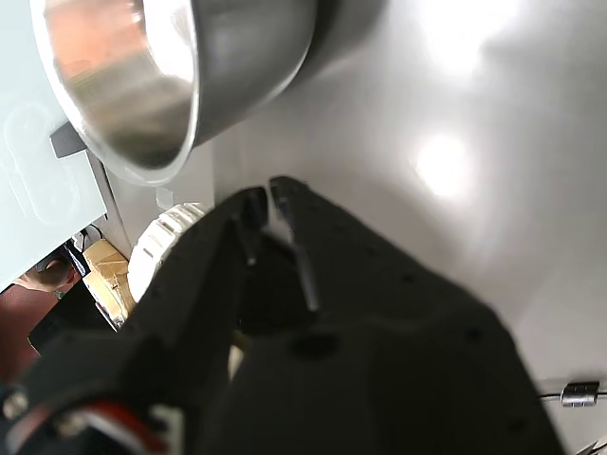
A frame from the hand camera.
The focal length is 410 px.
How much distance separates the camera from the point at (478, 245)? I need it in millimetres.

The depth is 227 millimetres.

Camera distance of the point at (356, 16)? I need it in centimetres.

Approximately 19.3 centimetres.

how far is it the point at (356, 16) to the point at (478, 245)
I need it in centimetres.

My estimate is 15.0 centimetres.

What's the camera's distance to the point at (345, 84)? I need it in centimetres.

Approximately 22.5 centimetres.

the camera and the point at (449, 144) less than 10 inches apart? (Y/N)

Y

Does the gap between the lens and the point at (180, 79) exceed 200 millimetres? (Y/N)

Y

